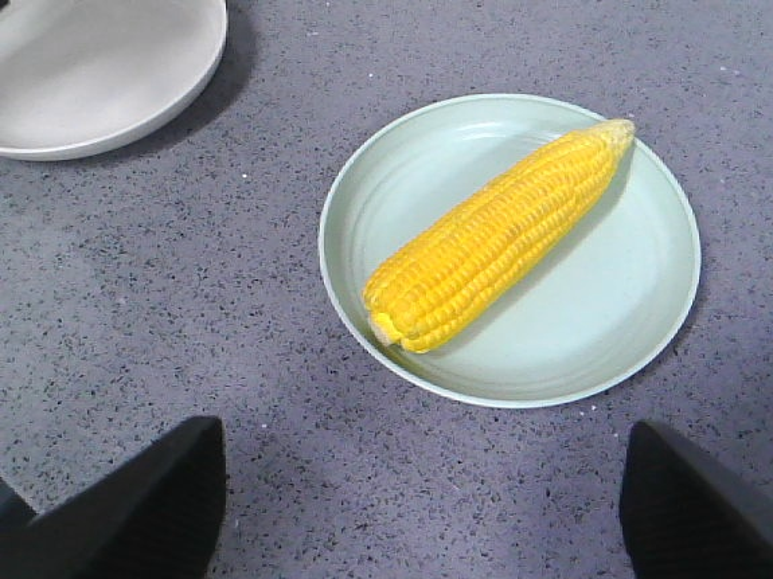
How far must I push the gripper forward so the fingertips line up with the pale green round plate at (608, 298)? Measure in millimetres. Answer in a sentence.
Measured along the approach axis, the fingertips are short of the pale green round plate at (608, 298) by 197 millimetres.
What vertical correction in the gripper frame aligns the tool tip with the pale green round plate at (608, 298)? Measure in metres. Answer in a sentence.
In the gripper frame, the vertical correction needed to align with the pale green round plate at (608, 298) is 0.044 metres down.
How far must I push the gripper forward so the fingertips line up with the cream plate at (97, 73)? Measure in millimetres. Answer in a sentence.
Measured along the approach axis, the fingertips are short of the cream plate at (97, 73) by 331 millimetres.
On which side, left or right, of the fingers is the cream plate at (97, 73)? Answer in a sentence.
From the hand's current position, the cream plate at (97, 73) is to the left.
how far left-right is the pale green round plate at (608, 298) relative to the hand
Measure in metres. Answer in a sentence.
Relative to the jaws, the side-to-side position of the pale green round plate at (608, 298) is 0.088 metres to the right.
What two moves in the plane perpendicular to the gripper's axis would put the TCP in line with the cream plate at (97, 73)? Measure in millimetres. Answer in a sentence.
In the end effector's frame, pointing the fingers straight at the cream plate at (97, 73) calls for a shift of 199 millimetres to the left and 53 millimetres up.
